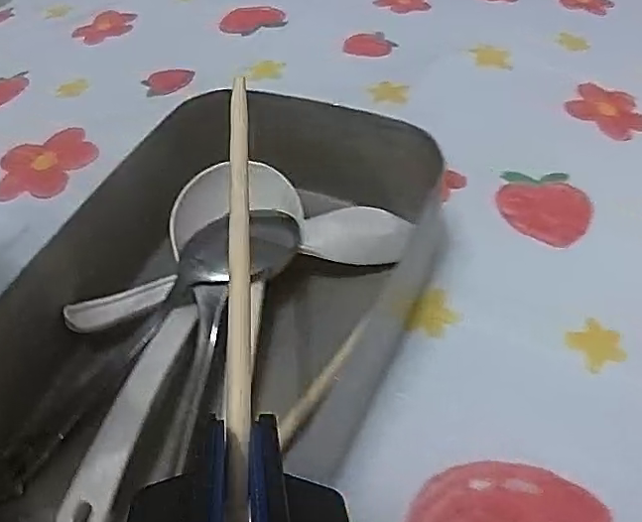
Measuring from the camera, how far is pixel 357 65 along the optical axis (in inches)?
14.94

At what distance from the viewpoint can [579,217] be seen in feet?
0.916

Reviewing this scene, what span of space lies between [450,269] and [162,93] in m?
0.223

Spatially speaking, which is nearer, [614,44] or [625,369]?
[625,369]

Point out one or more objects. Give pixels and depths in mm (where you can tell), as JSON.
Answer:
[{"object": "grey metal tray", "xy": [2, 350], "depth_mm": 198}, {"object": "pale chopstick", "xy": [324, 380]}]

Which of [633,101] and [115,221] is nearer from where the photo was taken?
[115,221]

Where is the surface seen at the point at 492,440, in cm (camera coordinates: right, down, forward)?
(6.3, 6.3, 20.8)

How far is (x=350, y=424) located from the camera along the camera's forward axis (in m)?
0.209

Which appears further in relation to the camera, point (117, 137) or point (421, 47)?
point (421, 47)

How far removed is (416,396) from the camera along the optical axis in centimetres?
22.2

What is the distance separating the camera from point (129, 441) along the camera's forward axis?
0.189 metres

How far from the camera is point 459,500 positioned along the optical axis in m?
0.194

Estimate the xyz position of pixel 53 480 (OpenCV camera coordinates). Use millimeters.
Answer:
(-98, 82, 200)

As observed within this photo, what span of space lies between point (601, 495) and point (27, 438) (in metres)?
0.216

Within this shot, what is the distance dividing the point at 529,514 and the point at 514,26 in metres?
0.347

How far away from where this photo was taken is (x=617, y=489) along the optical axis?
19.0 cm

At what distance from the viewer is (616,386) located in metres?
0.218

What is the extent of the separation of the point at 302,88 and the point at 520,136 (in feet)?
0.438
